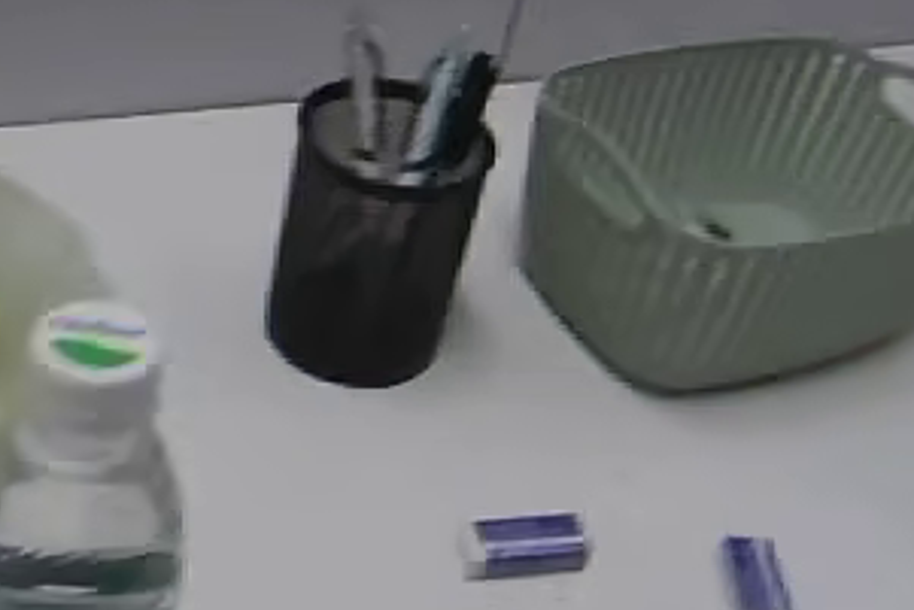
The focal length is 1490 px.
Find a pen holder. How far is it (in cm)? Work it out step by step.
Pixel: (371, 247)
Edges: (283, 215), (458, 267)
Size in pixels = sqrt((458 - 283)^2 + (267 - 215)^2) = 183 px
Actual size ≈ 7.3 cm
Distance = focal length * actual size / size in pixels = 1490 * 7.3 / 183 = 59.4 cm
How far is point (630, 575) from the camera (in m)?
0.570
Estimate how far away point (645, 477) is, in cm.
61.5
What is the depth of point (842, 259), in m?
0.620
